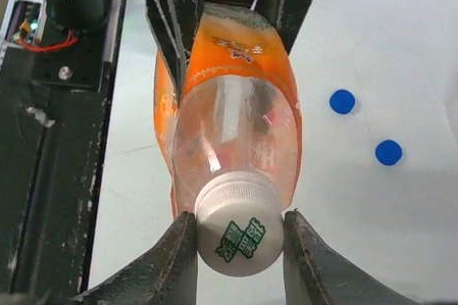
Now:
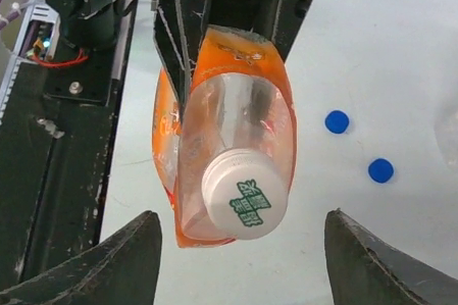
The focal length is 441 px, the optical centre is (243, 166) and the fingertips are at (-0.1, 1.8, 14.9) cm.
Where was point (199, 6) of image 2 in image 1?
out of view
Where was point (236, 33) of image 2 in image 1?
[234, 17]
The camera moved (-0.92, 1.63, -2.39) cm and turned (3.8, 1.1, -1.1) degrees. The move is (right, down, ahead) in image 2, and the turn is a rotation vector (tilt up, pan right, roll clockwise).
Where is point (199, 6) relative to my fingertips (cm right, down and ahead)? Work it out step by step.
In image 1: out of view, so can't triangulate
Depth ≈ 21.6 cm
Right of the camera = (x − centre x) × depth ÷ focal length = (199 − 243) × 21.6 ÷ 441 = -2.2 cm
Down from the camera = (y − centre y) × depth ÷ focal length = (6 − 166) × 21.6 ÷ 441 = -7.8 cm
Offset = (right, down, depth) − fingertips = (-2.2, -7.8, 21.6) − (-0.1, 1.8, 14.9) = (-2.1, -9.6, 6.7) cm
Between the fingers? no
